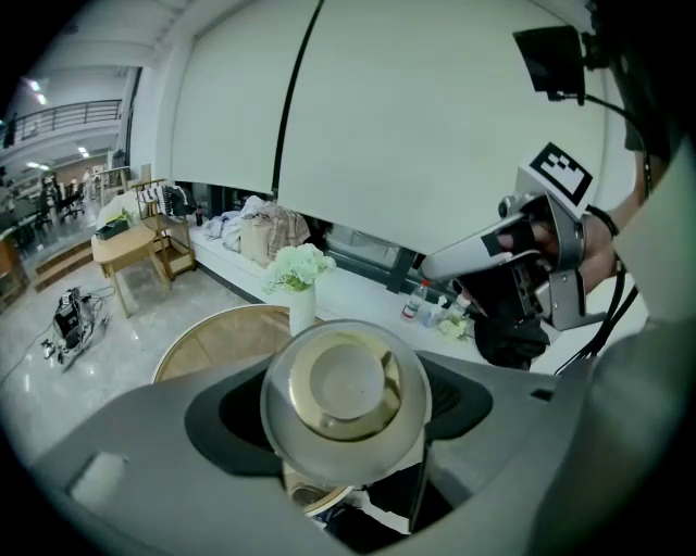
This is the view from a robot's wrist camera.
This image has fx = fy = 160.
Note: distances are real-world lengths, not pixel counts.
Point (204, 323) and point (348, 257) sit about 86.2 centimetres from each other.
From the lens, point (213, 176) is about 96.1 centimetres away.
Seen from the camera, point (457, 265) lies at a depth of 13.2 centimetres.
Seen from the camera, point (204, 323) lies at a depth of 43.0 centimetres.
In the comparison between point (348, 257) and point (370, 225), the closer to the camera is point (370, 225).
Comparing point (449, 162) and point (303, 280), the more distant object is point (449, 162).
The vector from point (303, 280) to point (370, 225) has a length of 57.2 centimetres.
